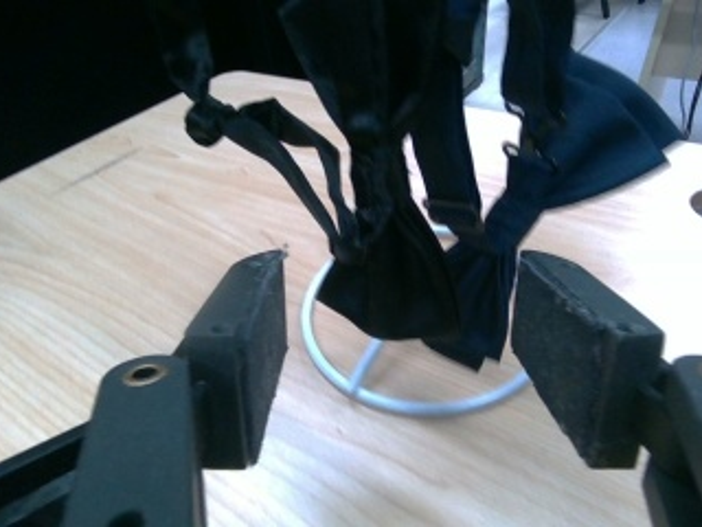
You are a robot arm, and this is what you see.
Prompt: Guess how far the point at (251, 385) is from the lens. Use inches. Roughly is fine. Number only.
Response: 3

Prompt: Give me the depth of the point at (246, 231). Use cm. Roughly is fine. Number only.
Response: 34

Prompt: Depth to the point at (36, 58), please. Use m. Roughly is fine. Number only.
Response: 0.90

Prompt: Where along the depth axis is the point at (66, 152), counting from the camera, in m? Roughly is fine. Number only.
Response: 0.47

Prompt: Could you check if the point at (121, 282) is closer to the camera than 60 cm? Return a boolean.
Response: true

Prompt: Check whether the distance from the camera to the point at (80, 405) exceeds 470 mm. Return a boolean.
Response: false

